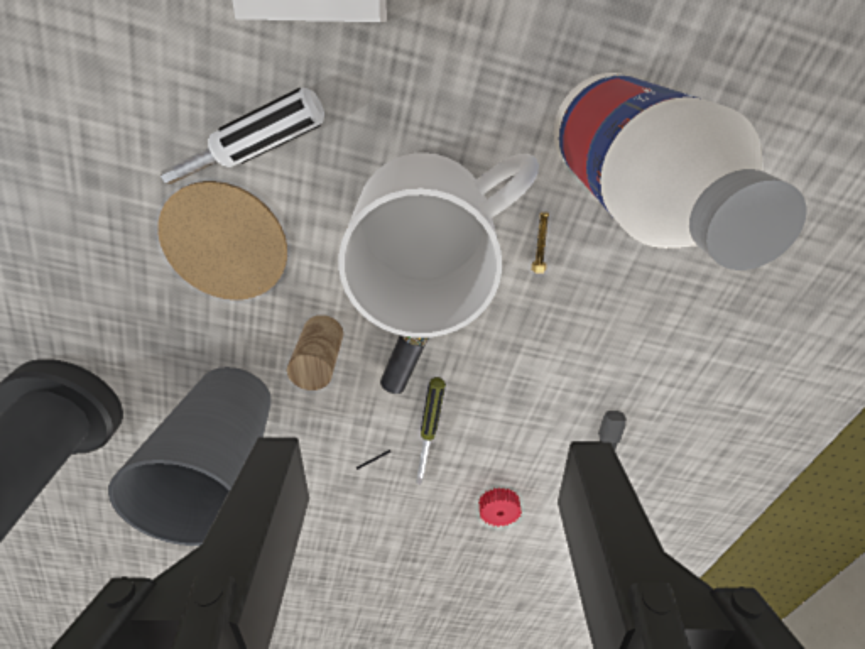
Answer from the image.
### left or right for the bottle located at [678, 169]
Right.

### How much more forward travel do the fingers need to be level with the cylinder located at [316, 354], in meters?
0.184 m.

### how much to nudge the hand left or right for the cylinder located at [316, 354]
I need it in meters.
0.080 m to the left.

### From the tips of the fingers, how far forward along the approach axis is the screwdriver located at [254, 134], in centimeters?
21.2 cm.

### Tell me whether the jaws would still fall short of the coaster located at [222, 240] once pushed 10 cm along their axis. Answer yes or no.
Yes.

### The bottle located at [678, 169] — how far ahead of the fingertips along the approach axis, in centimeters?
9.6 cm.

